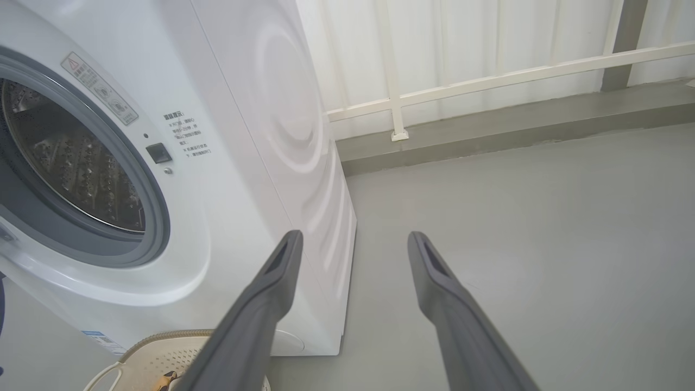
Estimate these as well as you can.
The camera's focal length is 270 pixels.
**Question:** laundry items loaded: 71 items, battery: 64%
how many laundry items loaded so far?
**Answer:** 71 items

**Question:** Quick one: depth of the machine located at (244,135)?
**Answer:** About 11.9 inches.

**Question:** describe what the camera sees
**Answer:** A gripper's two grey fingers point over a grey floor, with a white front-loading washing machine and a basket on the left and a pale railing along the back.

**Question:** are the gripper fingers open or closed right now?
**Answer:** The gripper fingers are open.

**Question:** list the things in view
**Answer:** washing machine, basket, railing, grey floor, gripper fingers

